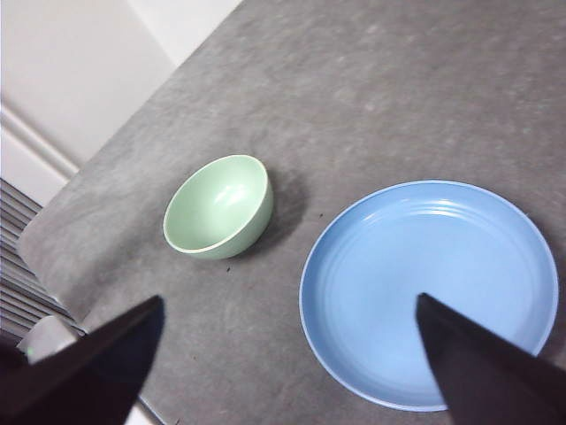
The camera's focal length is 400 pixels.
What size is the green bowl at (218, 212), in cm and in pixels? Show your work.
True size: about 13.4 cm
Edge pixels: (180, 251), (264, 167)
Size in the image = sqrt((264 - 180)^2 + (251 - 167)^2) = 119 px
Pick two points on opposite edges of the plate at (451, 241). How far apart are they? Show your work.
True size: about 19.7 cm
Edge pixels: (316, 355), (534, 226)
Size in the image = sqrt((534 - 316)^2 + (355 - 226)^2) = 253 px
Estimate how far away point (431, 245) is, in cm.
36.2
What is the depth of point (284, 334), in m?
0.376
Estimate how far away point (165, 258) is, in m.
0.515
